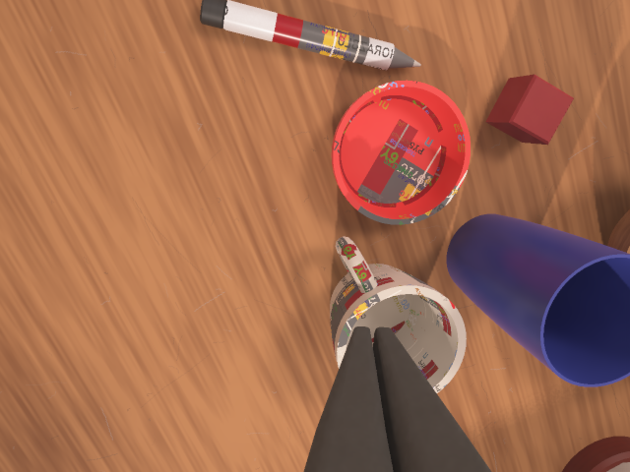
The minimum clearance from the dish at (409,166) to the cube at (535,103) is 2.2 cm.
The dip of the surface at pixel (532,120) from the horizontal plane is 0 deg.
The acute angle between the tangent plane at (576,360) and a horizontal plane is 90 deg.
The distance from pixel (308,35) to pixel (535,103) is 13.3 cm.
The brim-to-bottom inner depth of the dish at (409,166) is 2.2 cm.
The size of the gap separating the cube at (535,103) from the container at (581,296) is 4.6 cm.
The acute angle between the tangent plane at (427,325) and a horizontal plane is 83 deg.
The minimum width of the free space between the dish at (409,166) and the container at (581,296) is 2.8 cm.
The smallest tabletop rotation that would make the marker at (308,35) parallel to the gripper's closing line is 11 deg.
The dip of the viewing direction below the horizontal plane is 74 deg.
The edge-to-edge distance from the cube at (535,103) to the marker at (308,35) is 5.6 cm.
